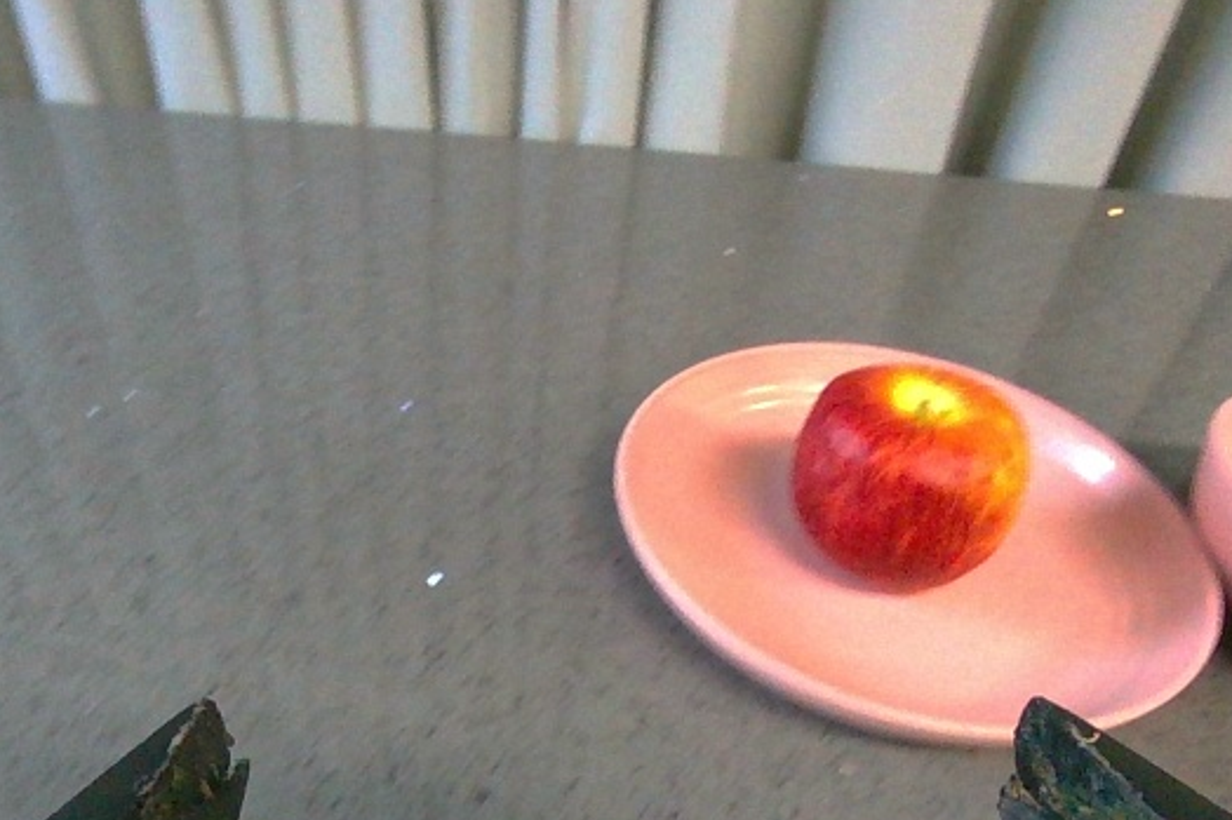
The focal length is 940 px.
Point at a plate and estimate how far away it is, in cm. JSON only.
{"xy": [1094, 609], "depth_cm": 31.1}
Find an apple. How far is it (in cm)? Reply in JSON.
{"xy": [911, 454], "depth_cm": 27.4}
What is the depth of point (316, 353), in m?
0.424
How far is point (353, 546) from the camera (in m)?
0.329
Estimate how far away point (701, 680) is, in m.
0.289
